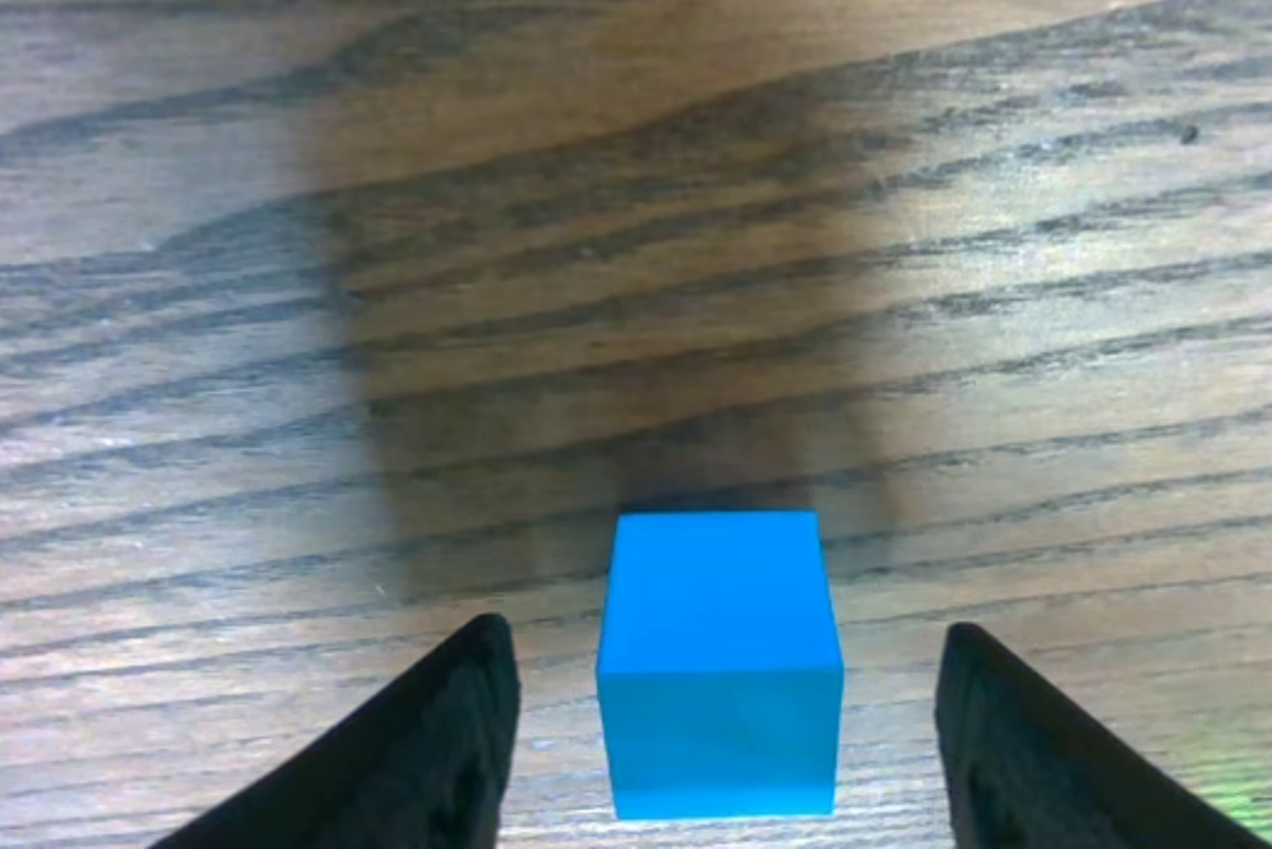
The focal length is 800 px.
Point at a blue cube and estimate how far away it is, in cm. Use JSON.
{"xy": [717, 664], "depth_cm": 8.0}
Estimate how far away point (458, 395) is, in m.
0.094
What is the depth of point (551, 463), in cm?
9.9
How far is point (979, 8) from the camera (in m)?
0.075
